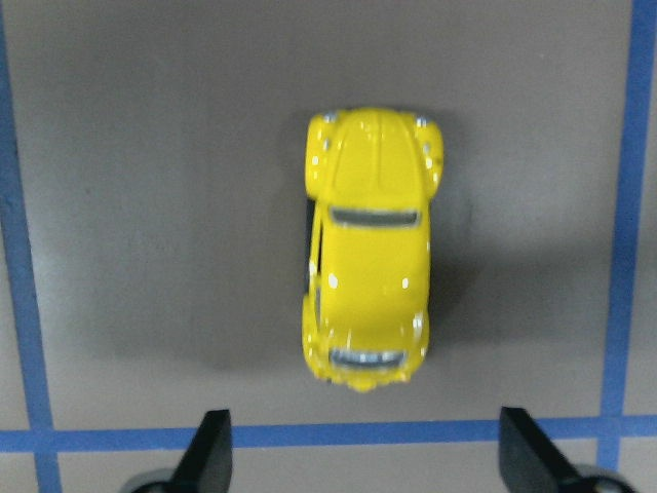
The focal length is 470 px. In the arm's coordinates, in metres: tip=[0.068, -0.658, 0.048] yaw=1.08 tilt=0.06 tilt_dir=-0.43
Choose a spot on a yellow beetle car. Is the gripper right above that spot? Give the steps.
Yellow beetle car: at (373, 158)
Going straight down, the gripper lands at: (359, 365)
Offset right in the image ≈ 0.002 m
Offset up in the image ≈ 0.086 m
Image right, in the arm's axes = (cos(yaw), sin(yaw)) = (cos(1.08), sin(1.08)) = (0.471, 0.882)
Image up, in the arm's axes = (-sin(yaw), cos(yaw)) = (-0.882, 0.471)
Move = offset right * image right + offset up * image up = 0.002 * (0.471, 0.882) + 0.086 * (-0.882, 0.471) = (-0.075, 0.042) m
Goal = tip + move = (0.068, -0.658) + (-0.075, 0.042) = (-0.007, -0.616) m
Distance to move = sqrt((-0.075)^2 + 0.042^2) = 0.086 m
Lined up (within 0.02 m)? 0.086 >= 0.02, so no
